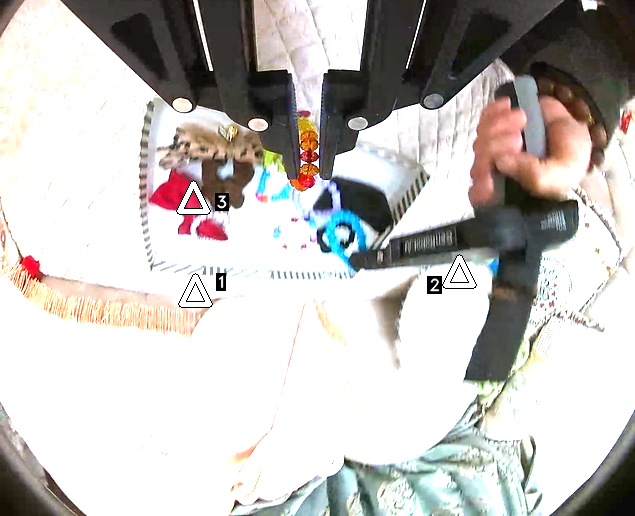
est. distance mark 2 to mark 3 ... 62.8 cm
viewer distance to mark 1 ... 38.8 cm
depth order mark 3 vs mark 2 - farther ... mark 2
